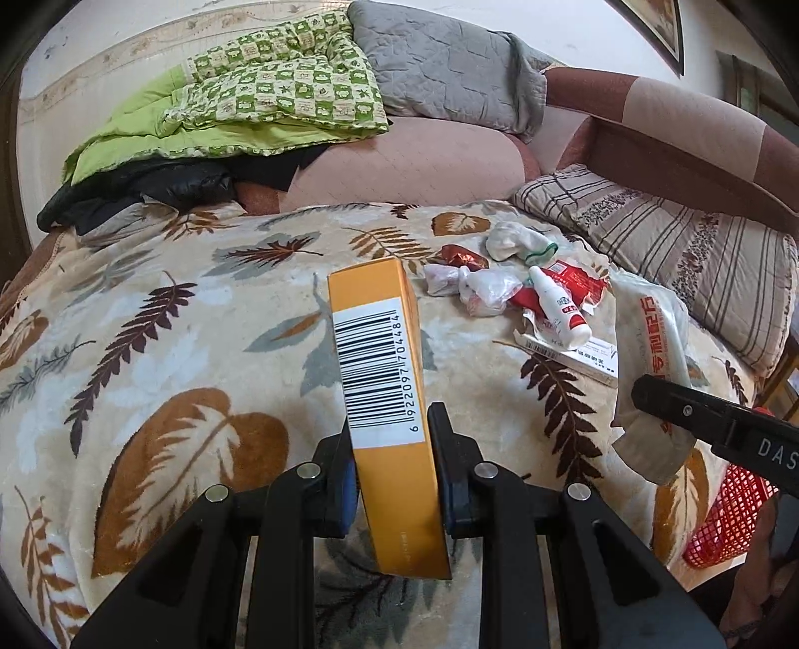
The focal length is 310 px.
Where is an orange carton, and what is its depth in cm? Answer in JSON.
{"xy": [373, 300], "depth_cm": 9.2}
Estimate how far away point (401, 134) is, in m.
0.589
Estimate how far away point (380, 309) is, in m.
0.091
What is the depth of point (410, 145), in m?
0.595
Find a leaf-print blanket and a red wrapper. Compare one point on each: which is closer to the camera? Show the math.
Leaf-print blanket: at (168, 361), depth ~ 20.1 cm
Red wrapper: at (456, 255), depth ~ 34.5 cm
Comparison: 20.1 < 34.5
Answer: leaf-print blanket
